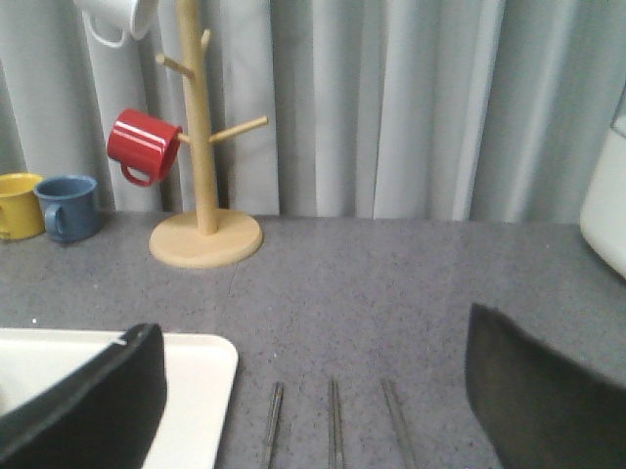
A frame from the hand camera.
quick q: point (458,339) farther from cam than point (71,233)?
No

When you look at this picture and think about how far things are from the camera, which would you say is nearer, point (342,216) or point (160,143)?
Point (160,143) is closest.

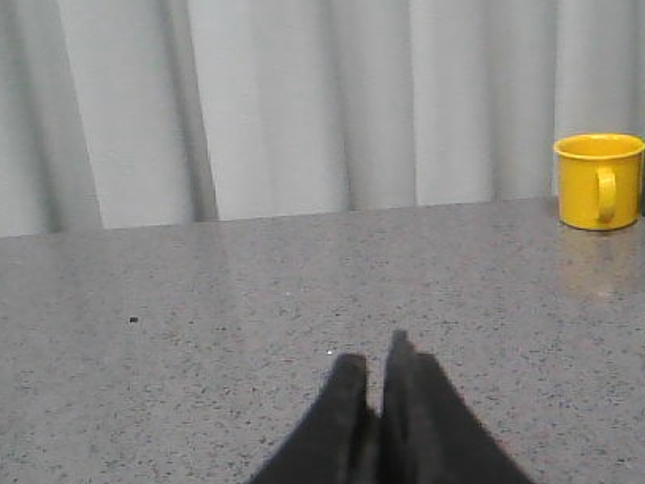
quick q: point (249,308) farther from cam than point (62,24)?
No

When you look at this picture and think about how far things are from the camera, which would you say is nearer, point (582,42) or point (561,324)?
Point (561,324) is closest.

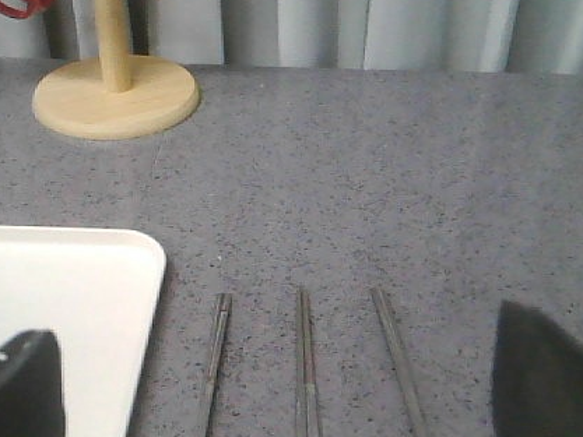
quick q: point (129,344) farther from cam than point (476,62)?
No

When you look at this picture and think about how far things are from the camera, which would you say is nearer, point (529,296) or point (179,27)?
Point (529,296) is closest.

